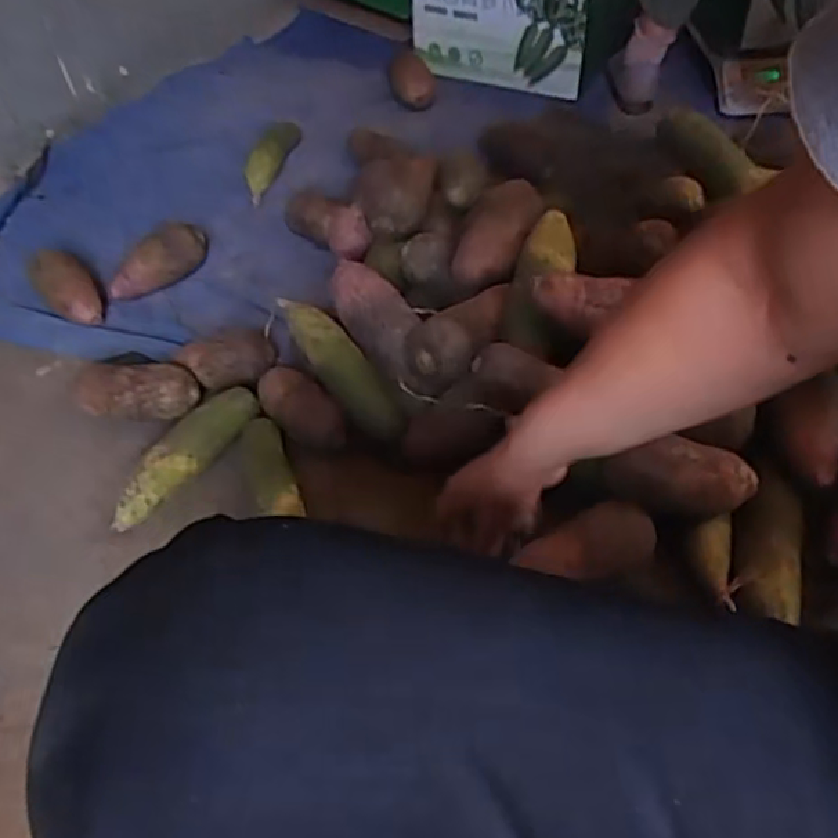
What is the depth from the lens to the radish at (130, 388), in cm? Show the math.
Opposite edges: (74, 391), (200, 391)
Real size across the line of sight ≈ 14.3 cm
Apparent size = 200 - 74 = 126 px
Focal length ≈ 780 px
Distance = focal length · real size / apparent size = 780 · 14.3 / 126 = 88.5 cm
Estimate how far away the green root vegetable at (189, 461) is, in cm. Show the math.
Opposite edges: (111, 526), (253, 394)
Real size across the line of sight ≈ 20.9 cm
Apparent size = √((253 - 111)² + (526 - 394)²) = 194 px
Distance = focal length · real size / apparent size = 780 · 20.9 / 194 = 84.0 cm
